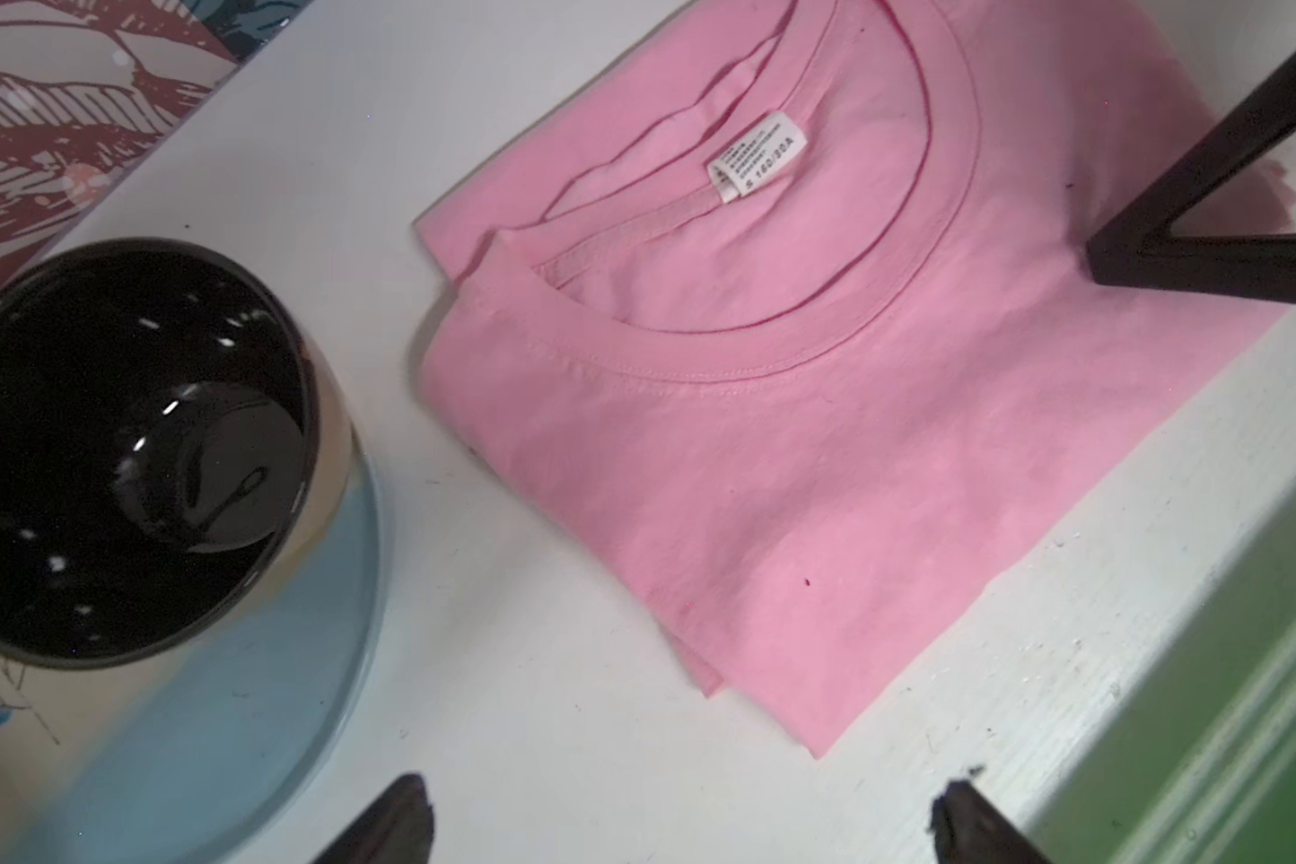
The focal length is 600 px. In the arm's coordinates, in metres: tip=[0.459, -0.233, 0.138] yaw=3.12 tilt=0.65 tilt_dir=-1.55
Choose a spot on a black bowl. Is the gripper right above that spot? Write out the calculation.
Black bowl: pixel (109, 454)
Spot straight below the gripper: (702, 683)
Error right in the image ≈ -0.190 m
Error up in the image ≈ 0.071 m
Image right, in the arm's axes = (cos(yaw), sin(yaw)) = (cos(3.12), sin(3.12)) = (-1.000, 0.022)
Image up, in the arm's axes = (-sin(yaw), cos(yaw)) = (-0.022, -1.000)
Move = error right × image right + error up × image up = -0.190 × (-1.000, 0.022) + 0.071 × (-0.022, -1.000) = (0.188, -0.075) m
Goal = tip + move = (0.459, -0.233) + (0.188, -0.075) = (0.647, -0.308) m
Length of the move = √(0.188² + (-0.075)²) = 0.202 m
Lined up (within 0.02 m)? 0.202 ≥ 0.02, so no
